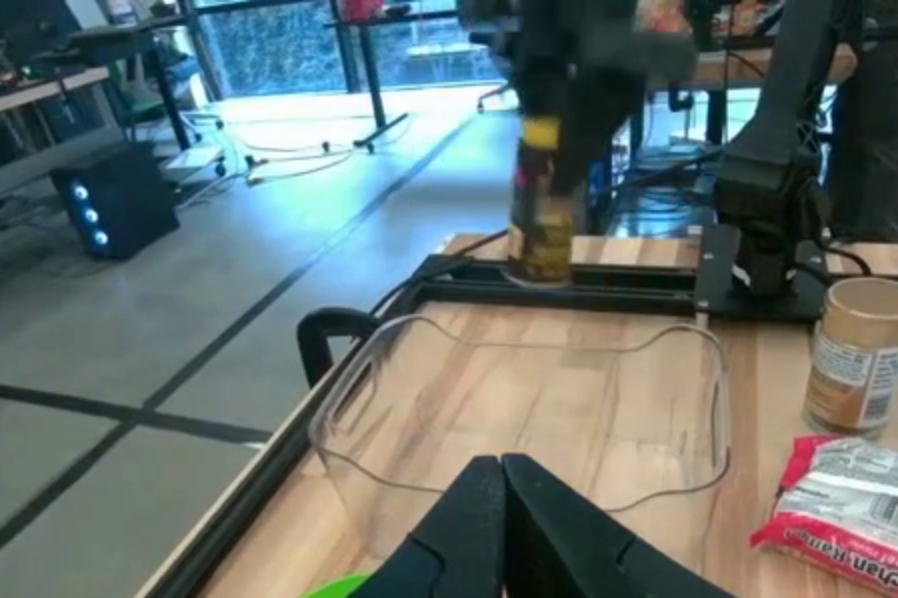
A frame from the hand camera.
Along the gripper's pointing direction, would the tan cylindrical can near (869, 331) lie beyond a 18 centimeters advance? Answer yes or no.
yes

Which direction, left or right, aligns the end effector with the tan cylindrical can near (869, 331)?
Right!

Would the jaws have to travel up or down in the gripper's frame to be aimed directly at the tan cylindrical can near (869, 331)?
Down

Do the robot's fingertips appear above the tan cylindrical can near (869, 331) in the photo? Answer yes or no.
No

